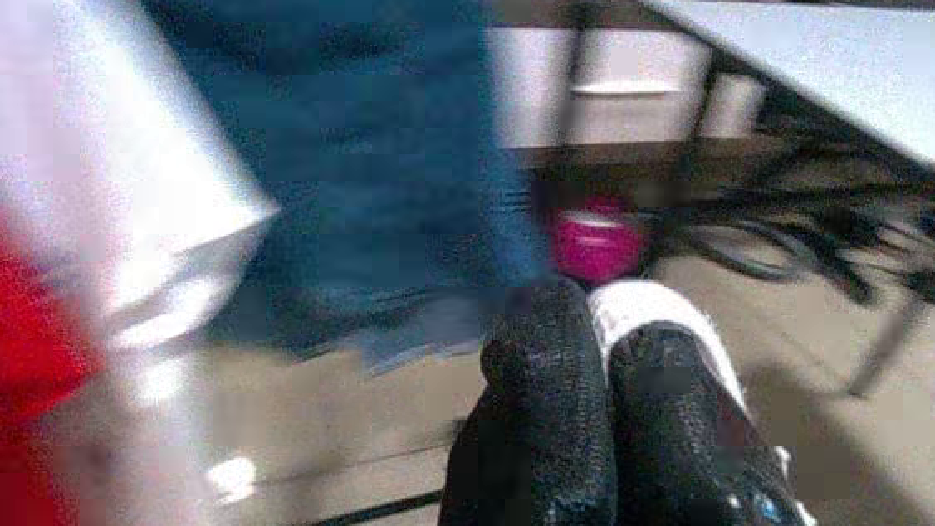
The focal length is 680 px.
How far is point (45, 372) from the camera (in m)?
0.417
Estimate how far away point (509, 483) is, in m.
0.060
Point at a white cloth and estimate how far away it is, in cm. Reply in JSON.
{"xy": [127, 194], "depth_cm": 35.6}
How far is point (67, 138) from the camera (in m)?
0.353
